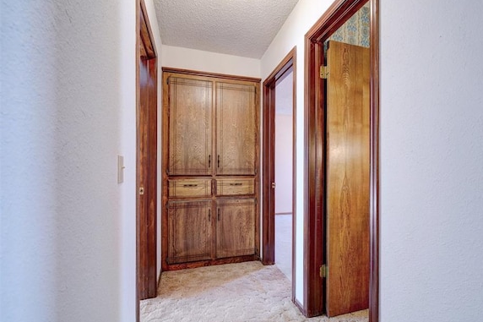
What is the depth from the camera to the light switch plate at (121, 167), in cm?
108.2
